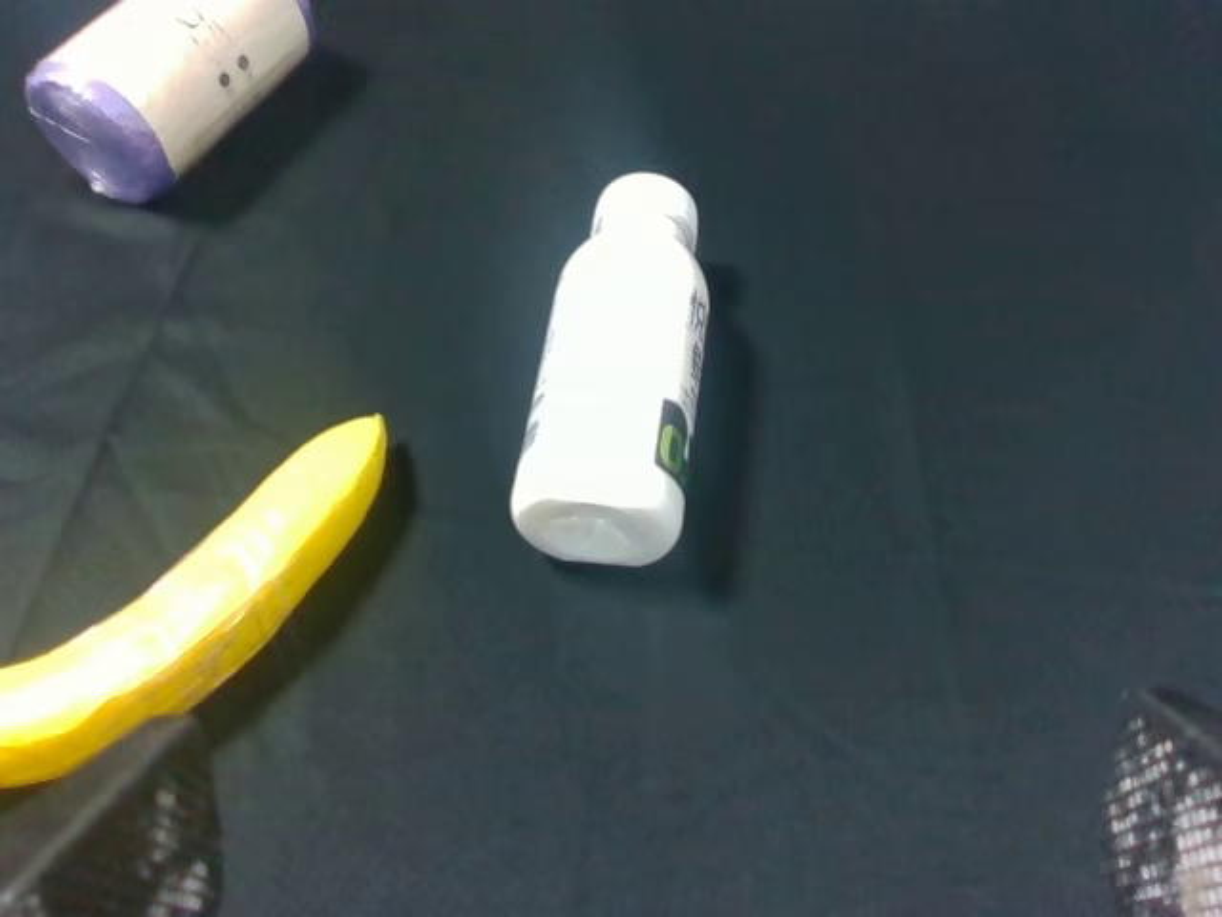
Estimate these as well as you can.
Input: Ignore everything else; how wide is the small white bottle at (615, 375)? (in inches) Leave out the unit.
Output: 2.3
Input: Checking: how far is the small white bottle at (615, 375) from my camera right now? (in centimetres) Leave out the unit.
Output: 39.8
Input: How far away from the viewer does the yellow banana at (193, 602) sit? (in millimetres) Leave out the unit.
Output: 356
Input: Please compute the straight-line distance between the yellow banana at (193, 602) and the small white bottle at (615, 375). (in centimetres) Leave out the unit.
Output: 15.3
